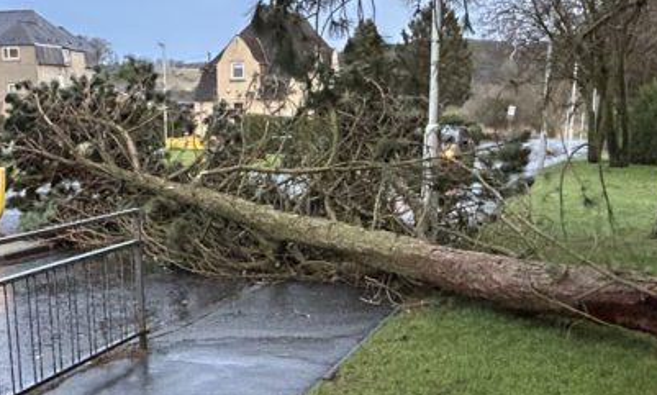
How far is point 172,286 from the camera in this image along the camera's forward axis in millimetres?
7839

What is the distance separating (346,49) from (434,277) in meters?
2.14

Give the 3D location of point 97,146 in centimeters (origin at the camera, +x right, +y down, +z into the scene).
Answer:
(-302, -66, 863)

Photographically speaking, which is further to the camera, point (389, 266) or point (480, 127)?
point (480, 127)

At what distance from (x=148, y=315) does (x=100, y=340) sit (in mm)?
1034

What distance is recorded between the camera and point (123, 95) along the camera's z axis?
9.19m

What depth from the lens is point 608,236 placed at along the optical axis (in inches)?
385

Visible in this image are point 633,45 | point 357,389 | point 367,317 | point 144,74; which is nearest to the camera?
point 357,389

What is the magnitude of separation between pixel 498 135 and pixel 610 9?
3.10 m

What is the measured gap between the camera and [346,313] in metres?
6.69

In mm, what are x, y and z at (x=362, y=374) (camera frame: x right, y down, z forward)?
(187, 1167, 4876)

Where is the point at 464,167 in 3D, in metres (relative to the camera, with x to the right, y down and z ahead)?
(1.30, -0.32, 7.28)

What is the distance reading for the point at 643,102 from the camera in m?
25.2

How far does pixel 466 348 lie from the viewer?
17.5ft

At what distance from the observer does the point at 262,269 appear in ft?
26.1

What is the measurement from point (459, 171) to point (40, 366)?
4471 mm

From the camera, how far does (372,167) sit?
7.38m

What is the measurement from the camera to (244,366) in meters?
5.22

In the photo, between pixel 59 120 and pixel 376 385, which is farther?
pixel 59 120

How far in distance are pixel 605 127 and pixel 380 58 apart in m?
18.4

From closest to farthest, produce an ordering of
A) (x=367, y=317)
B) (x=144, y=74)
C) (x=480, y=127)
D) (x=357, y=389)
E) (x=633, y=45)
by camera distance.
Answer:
(x=357, y=389) < (x=367, y=317) < (x=480, y=127) < (x=144, y=74) < (x=633, y=45)

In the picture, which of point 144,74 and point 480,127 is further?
point 144,74

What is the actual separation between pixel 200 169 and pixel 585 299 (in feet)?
15.3
